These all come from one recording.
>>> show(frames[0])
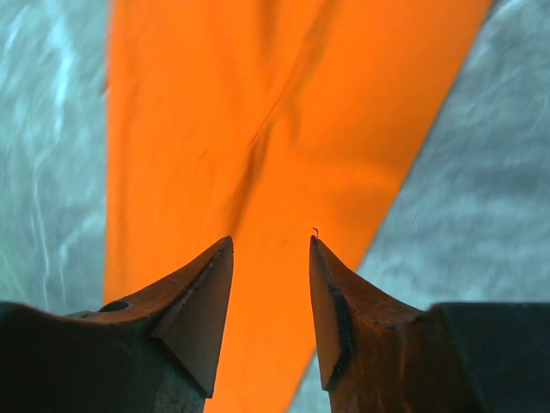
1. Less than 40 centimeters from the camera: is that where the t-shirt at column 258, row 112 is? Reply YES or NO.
YES
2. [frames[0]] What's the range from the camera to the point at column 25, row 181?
32.1 centimeters
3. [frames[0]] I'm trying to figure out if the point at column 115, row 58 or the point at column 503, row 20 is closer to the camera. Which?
The point at column 503, row 20
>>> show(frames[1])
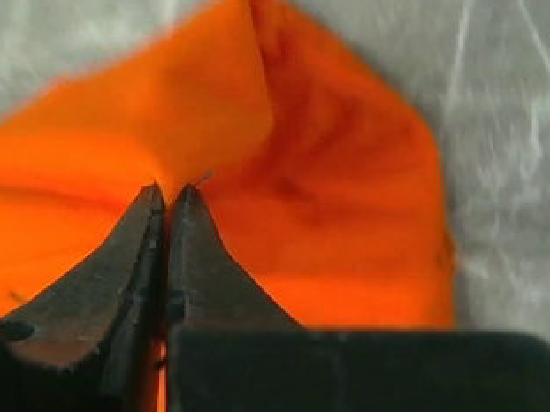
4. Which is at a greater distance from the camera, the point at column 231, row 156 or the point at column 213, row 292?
The point at column 231, row 156
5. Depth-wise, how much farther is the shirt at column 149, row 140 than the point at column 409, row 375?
18.0 centimeters
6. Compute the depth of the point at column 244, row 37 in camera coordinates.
22.7 centimeters
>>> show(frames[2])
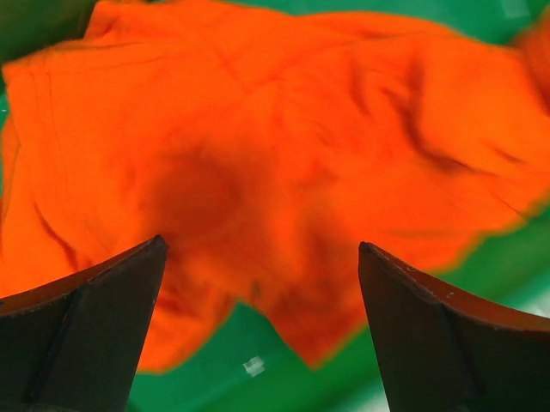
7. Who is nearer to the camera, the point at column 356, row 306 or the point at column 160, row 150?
The point at column 160, row 150
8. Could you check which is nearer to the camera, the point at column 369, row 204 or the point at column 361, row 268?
The point at column 361, row 268
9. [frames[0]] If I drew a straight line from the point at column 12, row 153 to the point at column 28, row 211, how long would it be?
5.9 centimeters
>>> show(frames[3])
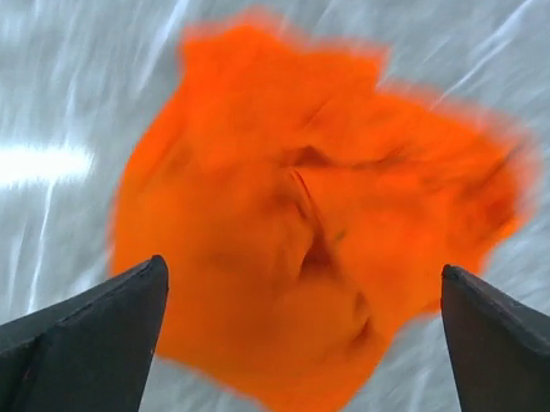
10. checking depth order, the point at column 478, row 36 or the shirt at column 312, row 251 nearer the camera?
The shirt at column 312, row 251
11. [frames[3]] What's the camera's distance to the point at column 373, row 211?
31.8 centimeters
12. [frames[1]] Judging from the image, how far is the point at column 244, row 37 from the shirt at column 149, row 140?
4.8 centimeters
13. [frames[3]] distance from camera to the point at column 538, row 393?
7.8 centimeters
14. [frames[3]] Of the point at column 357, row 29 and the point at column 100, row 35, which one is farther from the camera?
The point at column 357, row 29
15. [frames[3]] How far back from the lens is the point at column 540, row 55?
40.6 centimeters
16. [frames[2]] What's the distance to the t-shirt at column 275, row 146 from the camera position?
18.4 centimeters
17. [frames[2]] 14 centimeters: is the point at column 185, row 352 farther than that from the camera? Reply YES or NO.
YES
